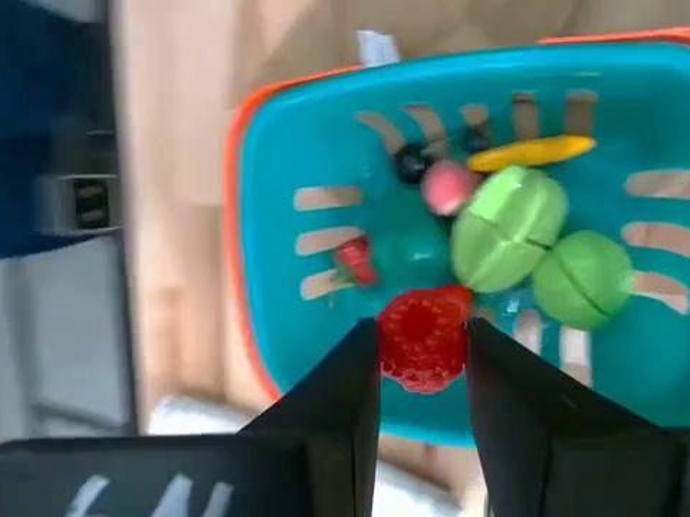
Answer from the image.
The red raspberry at [420, 341] sits 101 mm from the camera.
Measured from the camera, pixel [190, 279] is 386 mm away.
The distance between the camera and pixel [417, 53] comes out to 271 mm.
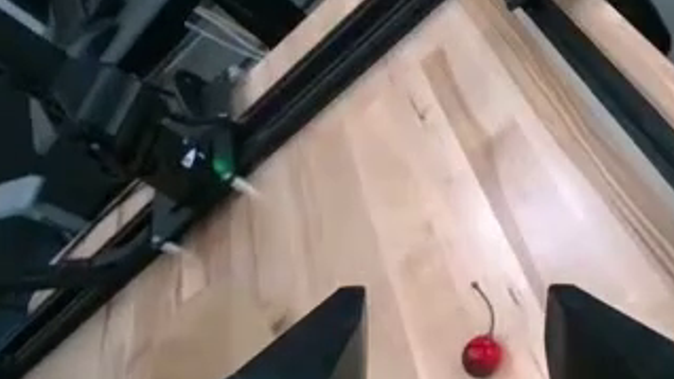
The cherry at [484, 352] sits 379 mm from the camera.
Measured from the camera, pixel [376, 358] is 449 mm away.
The distance between the camera and pixel [278, 352] comes out to 82 mm.
